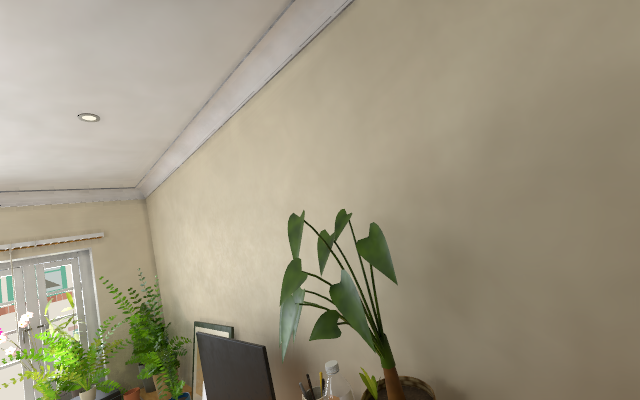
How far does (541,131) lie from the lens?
1.929ft

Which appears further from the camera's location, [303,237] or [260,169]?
[260,169]

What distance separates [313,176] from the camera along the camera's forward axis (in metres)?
1.07

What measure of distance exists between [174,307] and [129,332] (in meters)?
0.36

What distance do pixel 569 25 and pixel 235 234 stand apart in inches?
58.88

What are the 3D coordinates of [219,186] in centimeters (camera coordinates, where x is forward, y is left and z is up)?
(160.9, 60.6, 8.1)

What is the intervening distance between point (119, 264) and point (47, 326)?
613 millimetres

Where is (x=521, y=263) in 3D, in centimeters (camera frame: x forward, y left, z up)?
(62.9, -47.4, -15.0)

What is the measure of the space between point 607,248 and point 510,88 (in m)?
0.39

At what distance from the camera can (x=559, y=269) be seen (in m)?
0.58

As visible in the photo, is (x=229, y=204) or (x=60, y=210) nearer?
(x=229, y=204)

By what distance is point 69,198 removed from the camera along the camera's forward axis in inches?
88.79

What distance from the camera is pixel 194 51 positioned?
1070mm

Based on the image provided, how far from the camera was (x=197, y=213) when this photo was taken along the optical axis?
185.2 centimetres

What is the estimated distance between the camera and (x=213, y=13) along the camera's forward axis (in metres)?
0.92

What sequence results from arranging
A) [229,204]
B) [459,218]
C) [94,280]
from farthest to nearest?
[94,280] → [229,204] → [459,218]

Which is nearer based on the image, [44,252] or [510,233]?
[510,233]

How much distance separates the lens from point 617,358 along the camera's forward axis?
0.53 meters

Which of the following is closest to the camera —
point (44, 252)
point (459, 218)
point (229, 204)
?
point (459, 218)

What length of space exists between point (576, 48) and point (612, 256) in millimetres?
424

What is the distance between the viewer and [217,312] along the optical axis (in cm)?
174.7

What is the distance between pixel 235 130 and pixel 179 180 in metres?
0.88

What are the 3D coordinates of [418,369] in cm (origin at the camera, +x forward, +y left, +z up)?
(82.3, -30.3, -52.2)
